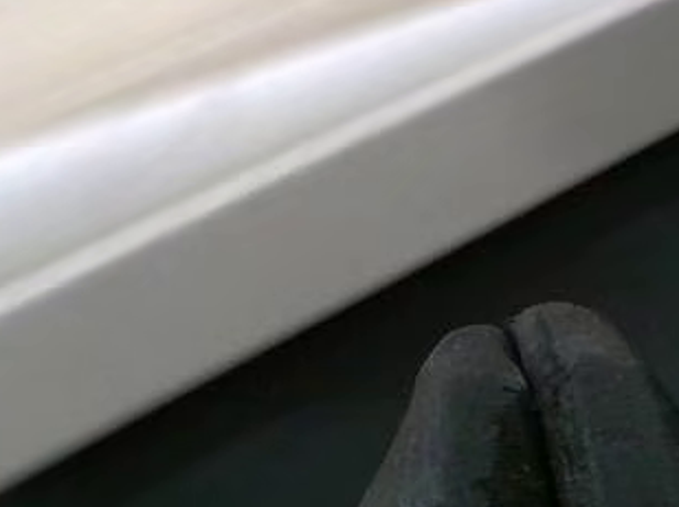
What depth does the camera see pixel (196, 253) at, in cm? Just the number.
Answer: 14.1
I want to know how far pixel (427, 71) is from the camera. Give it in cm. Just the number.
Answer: 16.3
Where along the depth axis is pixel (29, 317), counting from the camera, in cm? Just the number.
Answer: 13.6
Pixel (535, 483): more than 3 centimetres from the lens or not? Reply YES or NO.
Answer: YES
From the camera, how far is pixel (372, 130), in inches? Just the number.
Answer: 5.6
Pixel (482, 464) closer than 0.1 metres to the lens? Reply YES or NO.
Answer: YES
